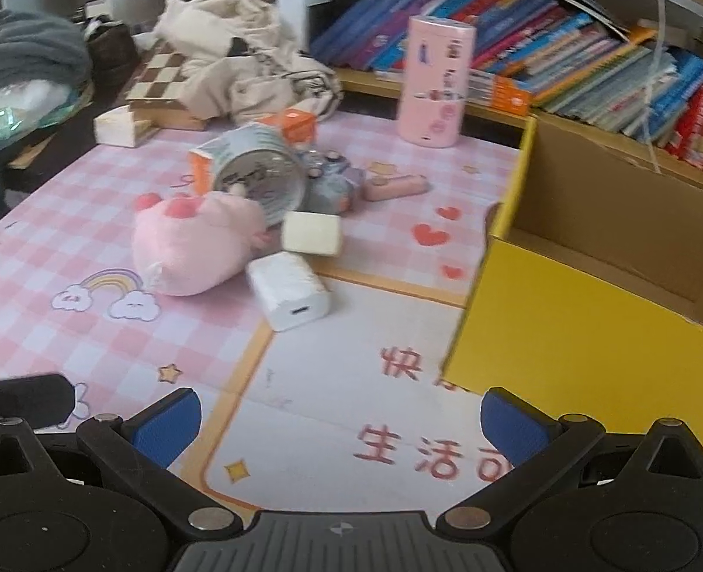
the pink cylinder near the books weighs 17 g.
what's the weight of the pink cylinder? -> 17 g
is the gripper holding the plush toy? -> no, it isn't
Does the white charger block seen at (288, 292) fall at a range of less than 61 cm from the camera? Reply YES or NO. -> YES
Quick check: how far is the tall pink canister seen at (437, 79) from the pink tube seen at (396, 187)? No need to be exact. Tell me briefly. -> They're about 17 cm apart.
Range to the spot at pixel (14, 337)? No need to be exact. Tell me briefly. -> About 28 cm.
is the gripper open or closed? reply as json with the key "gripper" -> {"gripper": "open"}
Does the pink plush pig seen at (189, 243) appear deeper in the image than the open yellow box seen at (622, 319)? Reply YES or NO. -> YES
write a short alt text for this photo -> a gripper reaches over a pink checked desk mat with a plush toy, small blocks and an open box on it.
